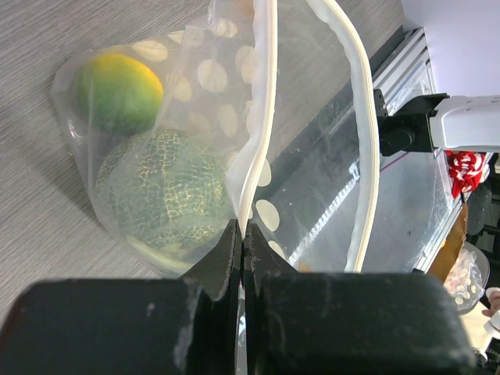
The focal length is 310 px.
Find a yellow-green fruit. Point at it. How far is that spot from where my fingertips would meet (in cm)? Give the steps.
Where the fingertips would meet: at (243, 226), depth ~ 14.9 cm
Yellow-green fruit: at (119, 90), depth ~ 26.8 cm
Ahead = object depth - fingertip depth = 26.8 - 14.9 = 11.9 cm
Right of the fingertips ~ -11.2 cm
Down from the fingertips ~ -10.5 cm
Distance = sqrt(ahead**2 + right**2 + down**2) = sqrt(11.9**2 + (-11.2)**2 + (-10.5)**2) = 19.4 cm
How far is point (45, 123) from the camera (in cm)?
27.6
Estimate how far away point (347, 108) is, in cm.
53.6
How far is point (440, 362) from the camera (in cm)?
2.9
